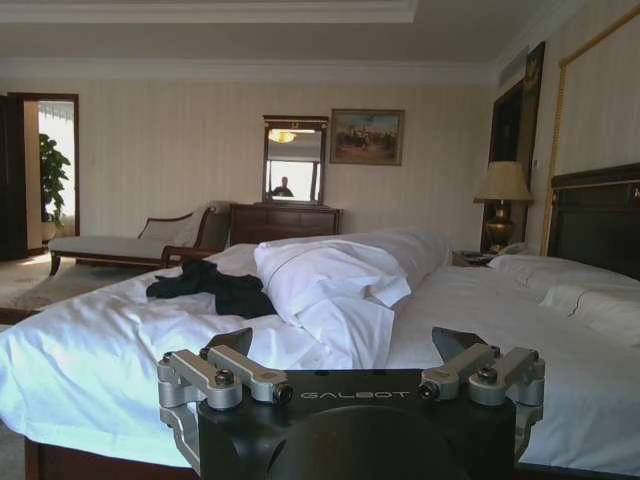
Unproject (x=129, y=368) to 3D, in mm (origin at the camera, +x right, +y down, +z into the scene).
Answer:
(-432, 280, 886)

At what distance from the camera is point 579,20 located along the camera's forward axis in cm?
250.3

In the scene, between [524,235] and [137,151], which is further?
[137,151]

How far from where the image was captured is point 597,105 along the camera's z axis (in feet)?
7.318

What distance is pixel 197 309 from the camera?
105.8 cm

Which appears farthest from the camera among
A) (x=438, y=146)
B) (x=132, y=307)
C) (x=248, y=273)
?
(x=438, y=146)

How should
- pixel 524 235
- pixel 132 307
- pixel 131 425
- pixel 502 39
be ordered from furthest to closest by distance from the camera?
pixel 502 39
pixel 524 235
pixel 132 307
pixel 131 425

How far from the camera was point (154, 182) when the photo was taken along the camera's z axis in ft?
15.253

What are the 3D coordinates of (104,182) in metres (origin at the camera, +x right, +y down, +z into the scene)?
(-2.592, -0.745, 4.708)

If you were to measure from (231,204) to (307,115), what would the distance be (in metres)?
1.316

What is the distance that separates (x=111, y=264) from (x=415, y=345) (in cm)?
455.0

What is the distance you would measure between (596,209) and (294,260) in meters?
1.900

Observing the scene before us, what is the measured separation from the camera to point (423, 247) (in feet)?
6.557

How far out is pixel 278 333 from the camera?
931mm

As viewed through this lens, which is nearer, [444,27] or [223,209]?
[444,27]

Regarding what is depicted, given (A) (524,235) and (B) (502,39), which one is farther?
(B) (502,39)

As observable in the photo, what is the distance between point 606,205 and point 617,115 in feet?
1.579

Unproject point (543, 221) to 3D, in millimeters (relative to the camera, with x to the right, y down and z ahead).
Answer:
(1592, -165, 2797)

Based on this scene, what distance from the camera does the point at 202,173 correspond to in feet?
15.025

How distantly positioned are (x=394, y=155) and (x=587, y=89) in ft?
6.984

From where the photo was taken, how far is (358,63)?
4269 millimetres

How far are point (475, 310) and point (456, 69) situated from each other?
3563 mm

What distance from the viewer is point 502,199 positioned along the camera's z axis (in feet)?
9.480
